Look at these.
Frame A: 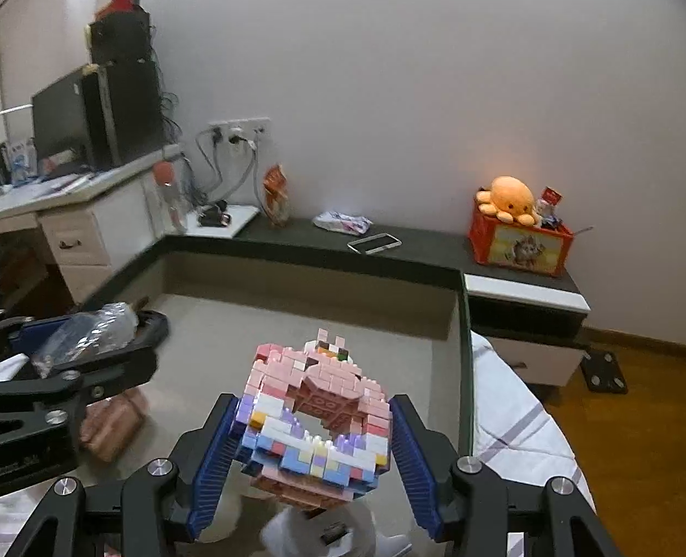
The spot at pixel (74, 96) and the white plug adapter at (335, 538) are 160.1 cm apart.
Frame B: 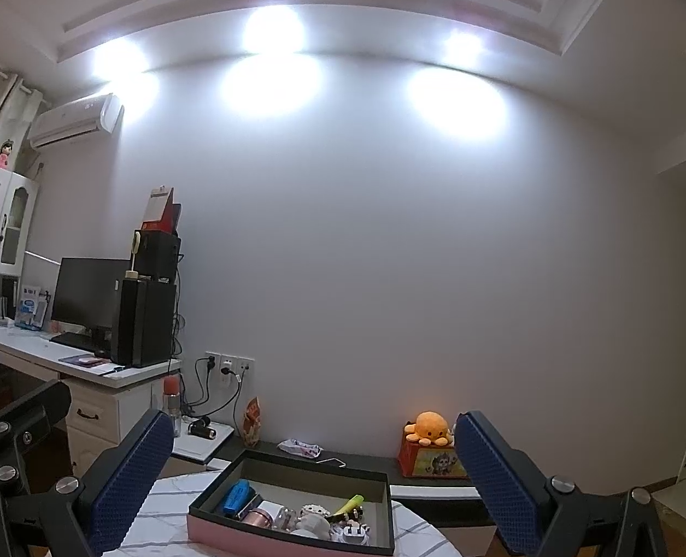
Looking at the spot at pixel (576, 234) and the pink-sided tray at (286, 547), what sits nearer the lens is the pink-sided tray at (286, 547).
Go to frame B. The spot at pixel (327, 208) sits 156.5 cm from the camera.
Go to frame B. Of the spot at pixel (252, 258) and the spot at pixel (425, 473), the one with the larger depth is the spot at pixel (252, 258).
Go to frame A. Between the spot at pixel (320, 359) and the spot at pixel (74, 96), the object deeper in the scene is the spot at pixel (74, 96).
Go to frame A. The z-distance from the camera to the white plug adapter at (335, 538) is 9.1 cm.
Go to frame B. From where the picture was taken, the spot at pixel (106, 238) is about 155.3 cm away.
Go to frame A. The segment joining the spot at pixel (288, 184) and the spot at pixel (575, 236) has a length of 113.6 cm.
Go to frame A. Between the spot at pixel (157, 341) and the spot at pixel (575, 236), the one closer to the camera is the spot at pixel (157, 341).
